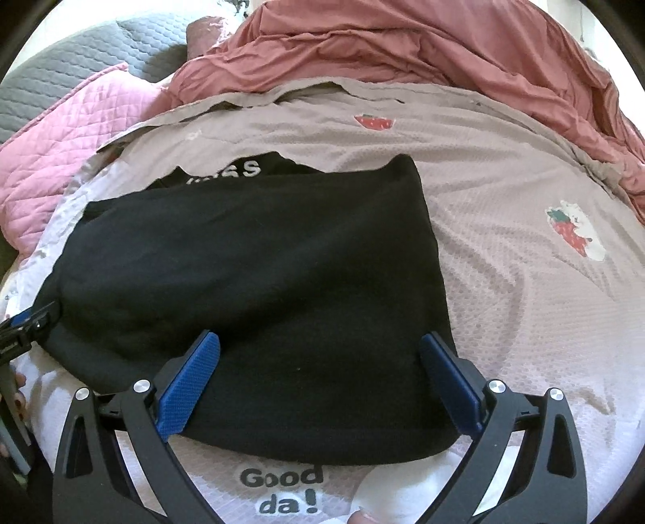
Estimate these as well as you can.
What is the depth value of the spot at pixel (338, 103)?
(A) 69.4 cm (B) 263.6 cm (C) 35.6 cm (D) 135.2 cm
(C) 35.6 cm
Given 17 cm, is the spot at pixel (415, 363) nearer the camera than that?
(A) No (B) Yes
(B) Yes
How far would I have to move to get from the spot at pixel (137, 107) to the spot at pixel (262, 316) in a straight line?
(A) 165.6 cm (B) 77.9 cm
(B) 77.9 cm
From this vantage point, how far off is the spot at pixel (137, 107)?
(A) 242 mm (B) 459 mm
(B) 459 mm
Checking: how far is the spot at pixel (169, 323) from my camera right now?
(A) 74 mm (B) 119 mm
(B) 119 mm
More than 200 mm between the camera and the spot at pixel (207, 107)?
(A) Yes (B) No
(A) Yes
